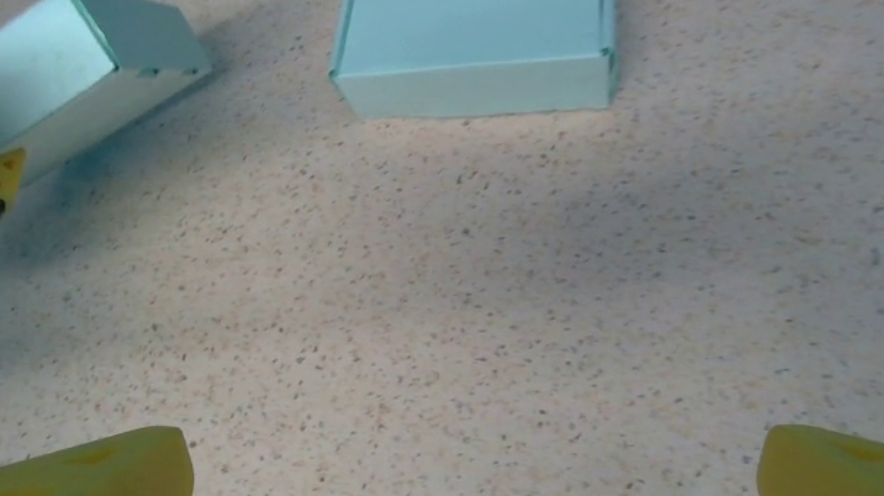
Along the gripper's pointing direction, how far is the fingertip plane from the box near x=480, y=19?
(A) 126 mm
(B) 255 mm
B
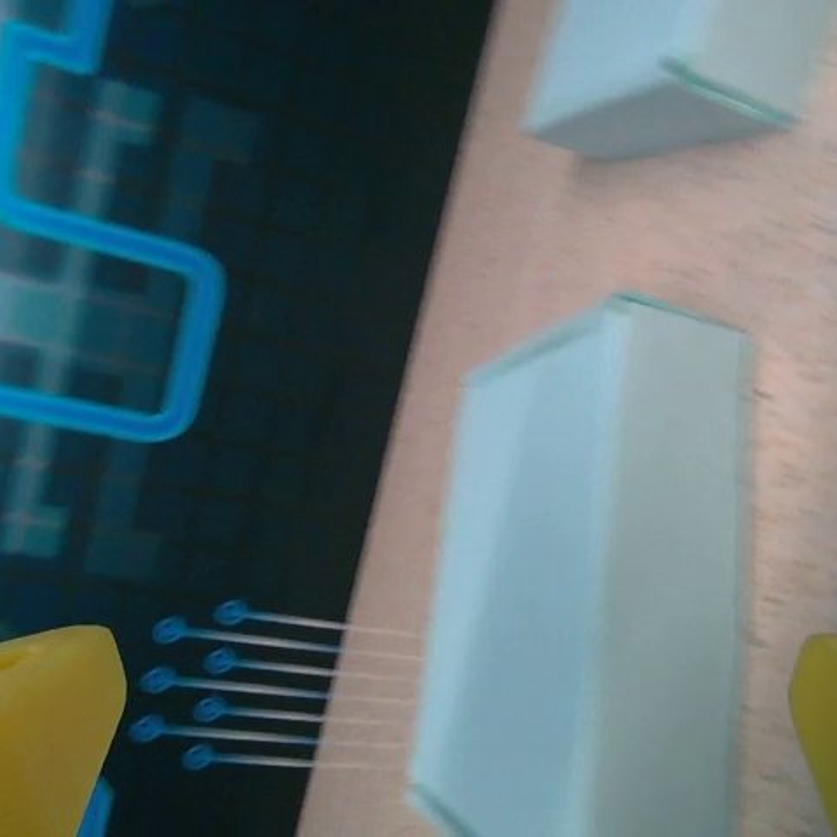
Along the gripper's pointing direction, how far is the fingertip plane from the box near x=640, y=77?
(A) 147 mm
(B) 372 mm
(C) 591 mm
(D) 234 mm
A
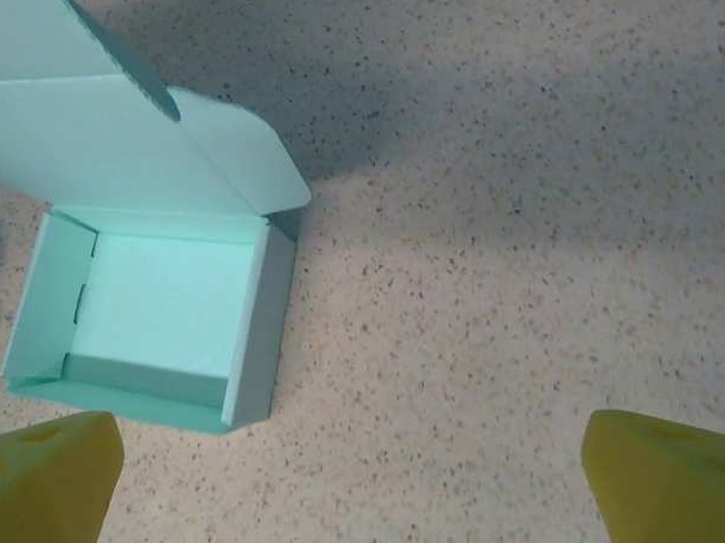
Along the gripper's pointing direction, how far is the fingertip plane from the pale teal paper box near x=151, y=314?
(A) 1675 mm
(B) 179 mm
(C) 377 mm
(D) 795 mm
B
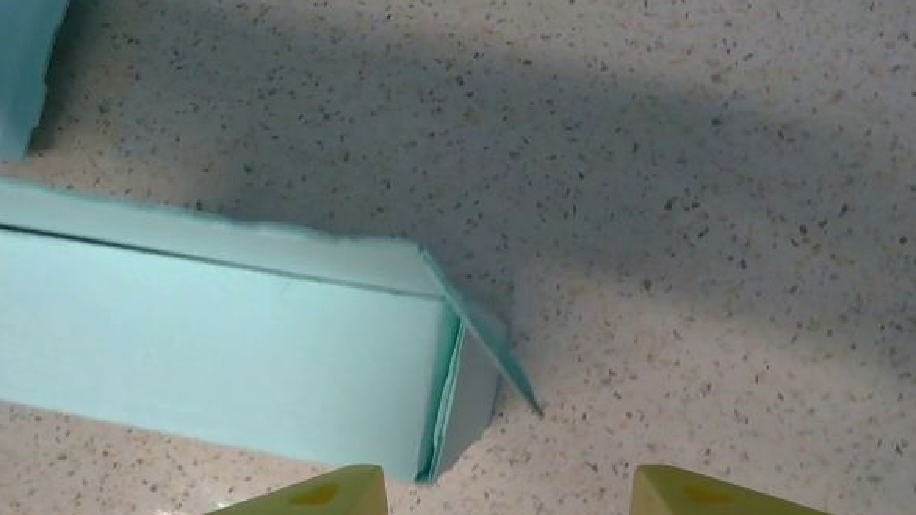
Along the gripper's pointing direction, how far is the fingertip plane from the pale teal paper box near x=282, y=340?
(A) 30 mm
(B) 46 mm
B
